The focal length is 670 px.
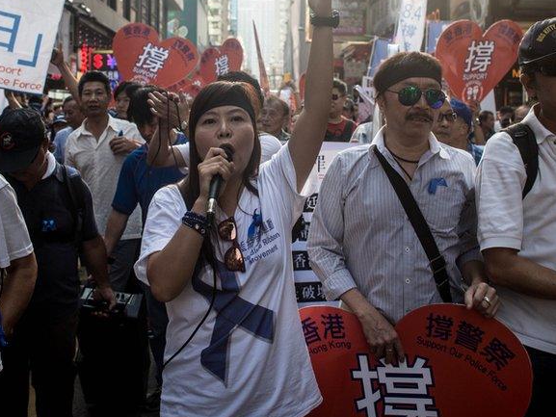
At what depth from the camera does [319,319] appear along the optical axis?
287cm

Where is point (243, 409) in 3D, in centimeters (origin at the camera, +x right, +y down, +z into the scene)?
(-11, 66, 222)

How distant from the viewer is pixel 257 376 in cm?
223

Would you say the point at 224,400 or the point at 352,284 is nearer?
the point at 224,400

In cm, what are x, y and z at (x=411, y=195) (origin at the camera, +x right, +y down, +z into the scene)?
(59, -6, 298)

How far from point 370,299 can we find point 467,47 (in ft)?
25.2

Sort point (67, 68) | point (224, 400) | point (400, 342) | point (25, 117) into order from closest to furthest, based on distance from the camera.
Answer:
point (224, 400) < point (400, 342) < point (25, 117) < point (67, 68)

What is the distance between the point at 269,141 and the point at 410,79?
60.8 inches

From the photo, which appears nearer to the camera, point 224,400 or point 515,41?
point 224,400

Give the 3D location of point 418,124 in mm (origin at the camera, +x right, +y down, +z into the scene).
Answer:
(634, -378, 3023)

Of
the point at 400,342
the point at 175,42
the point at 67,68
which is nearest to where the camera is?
the point at 400,342

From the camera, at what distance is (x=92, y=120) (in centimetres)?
603

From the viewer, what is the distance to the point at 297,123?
261 centimetres

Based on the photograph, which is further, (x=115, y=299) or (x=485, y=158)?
(x=115, y=299)

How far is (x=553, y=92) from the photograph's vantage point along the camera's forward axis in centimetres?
251

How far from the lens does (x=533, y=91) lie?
8.66 ft

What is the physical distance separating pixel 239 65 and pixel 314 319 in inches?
435

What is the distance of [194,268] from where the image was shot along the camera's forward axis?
2.21 meters

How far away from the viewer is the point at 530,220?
98.1 inches

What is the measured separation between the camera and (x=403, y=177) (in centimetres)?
302

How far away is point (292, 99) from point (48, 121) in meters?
6.97

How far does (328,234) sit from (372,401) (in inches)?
30.2

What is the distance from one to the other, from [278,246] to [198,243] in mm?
361
